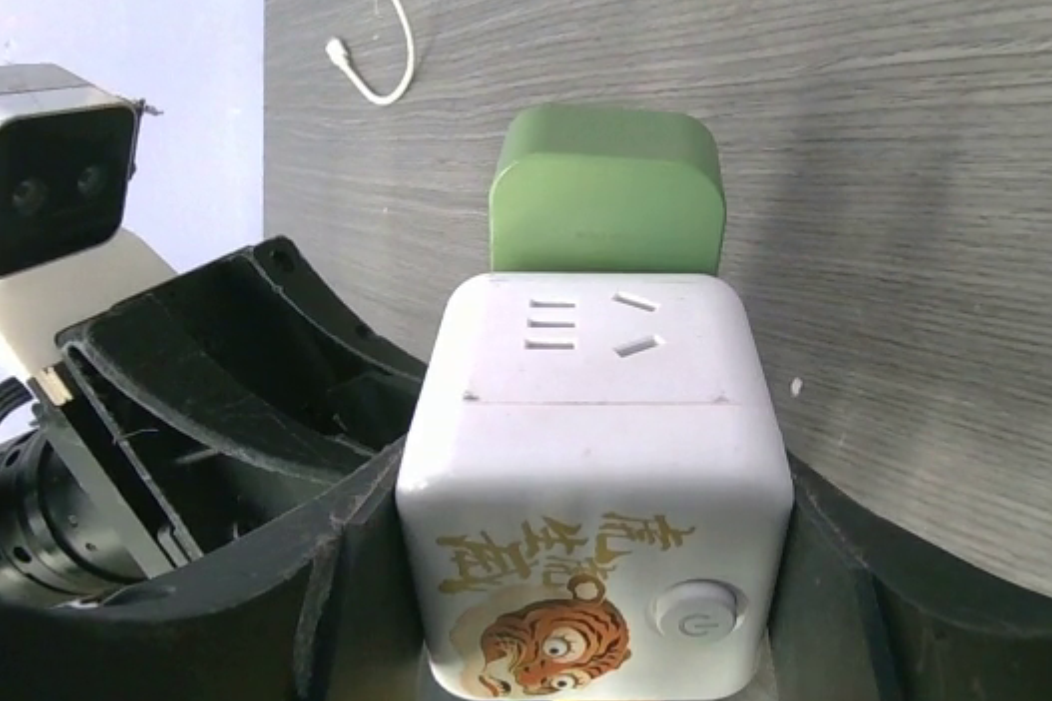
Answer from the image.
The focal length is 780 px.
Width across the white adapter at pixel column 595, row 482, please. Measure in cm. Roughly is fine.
5 centimeters, roughly.

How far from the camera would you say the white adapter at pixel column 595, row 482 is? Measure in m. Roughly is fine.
Depth: 0.10 meters.

